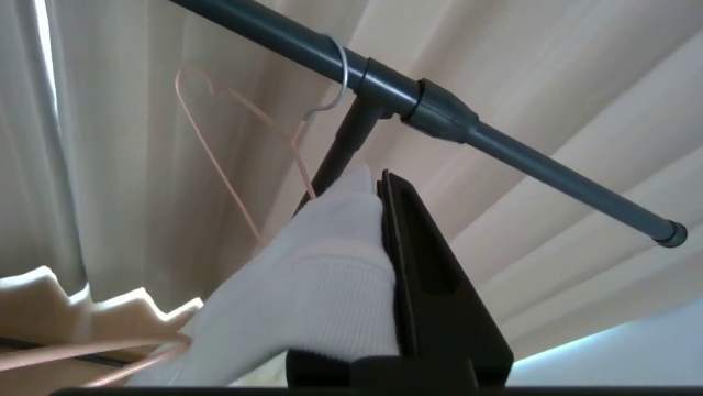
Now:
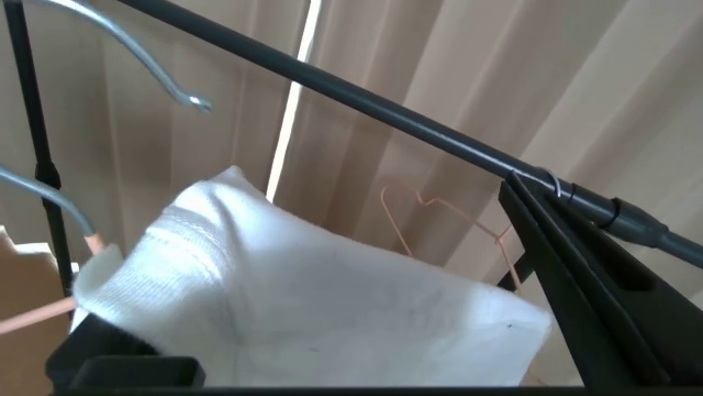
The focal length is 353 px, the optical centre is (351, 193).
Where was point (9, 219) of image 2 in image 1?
out of view
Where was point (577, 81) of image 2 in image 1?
out of view
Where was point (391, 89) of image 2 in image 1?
out of view
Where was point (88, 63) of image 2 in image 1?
out of view
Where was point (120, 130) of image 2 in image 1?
out of view
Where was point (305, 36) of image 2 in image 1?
out of view
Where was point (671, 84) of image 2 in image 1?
out of view
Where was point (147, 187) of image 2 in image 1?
out of view
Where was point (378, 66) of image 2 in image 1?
out of view
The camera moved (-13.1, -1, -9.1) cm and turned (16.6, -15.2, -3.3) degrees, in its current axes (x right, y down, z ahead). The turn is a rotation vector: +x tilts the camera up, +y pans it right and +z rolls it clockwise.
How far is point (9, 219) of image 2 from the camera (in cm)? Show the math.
Match in image 1: out of view, so can't triangulate
Estimated depth ≈ 122.7 cm
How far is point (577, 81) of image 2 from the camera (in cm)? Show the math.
Match in image 1: out of view, so can't triangulate
Estimated depth ≈ 48.4 cm
